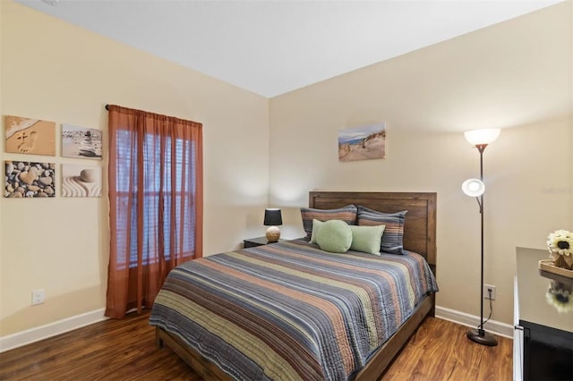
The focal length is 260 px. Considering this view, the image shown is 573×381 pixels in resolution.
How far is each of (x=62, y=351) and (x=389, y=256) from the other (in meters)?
2.91

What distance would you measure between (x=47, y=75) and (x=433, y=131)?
12.2 feet

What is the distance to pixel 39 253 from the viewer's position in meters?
2.30

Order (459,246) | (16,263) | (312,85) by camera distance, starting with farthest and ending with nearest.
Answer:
1. (312,85)
2. (459,246)
3. (16,263)

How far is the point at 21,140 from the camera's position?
220cm

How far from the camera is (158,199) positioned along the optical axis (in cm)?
297

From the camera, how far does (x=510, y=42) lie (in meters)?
2.35

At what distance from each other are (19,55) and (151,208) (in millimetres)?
1679

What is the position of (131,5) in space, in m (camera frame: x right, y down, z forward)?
(-1.31, -1.56, 2.22)

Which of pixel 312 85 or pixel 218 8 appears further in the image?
pixel 312 85

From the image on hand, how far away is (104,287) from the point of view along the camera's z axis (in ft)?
8.75

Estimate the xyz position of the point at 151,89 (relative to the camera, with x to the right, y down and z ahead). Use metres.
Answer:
(-1.53, -1.15, 3.00)

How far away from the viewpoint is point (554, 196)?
85.2 inches

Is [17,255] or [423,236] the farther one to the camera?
[423,236]

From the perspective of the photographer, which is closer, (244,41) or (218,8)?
(218,8)

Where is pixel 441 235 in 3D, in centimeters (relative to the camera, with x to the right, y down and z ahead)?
(161, 47, 274)

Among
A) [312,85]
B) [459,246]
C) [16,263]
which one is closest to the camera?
[16,263]

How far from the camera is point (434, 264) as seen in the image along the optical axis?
2756mm

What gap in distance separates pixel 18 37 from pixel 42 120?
681 mm

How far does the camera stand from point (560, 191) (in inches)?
84.4

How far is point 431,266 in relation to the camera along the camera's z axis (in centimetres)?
276

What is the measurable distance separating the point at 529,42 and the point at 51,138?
427cm

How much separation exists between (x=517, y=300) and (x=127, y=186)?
10.3 feet
